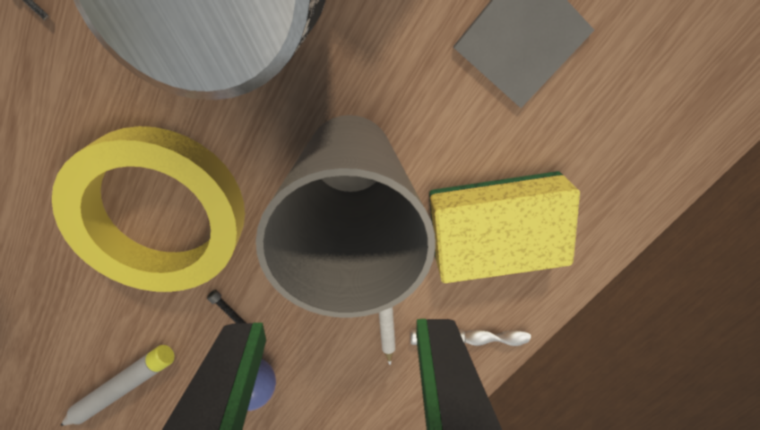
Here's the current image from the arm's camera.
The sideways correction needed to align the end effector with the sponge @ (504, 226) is 3.5 inches to the right.
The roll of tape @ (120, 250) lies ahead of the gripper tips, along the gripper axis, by 6.2 inches.
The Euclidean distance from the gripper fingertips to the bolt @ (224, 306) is 9.6 inches.
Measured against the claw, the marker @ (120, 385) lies left.
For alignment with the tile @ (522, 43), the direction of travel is right.
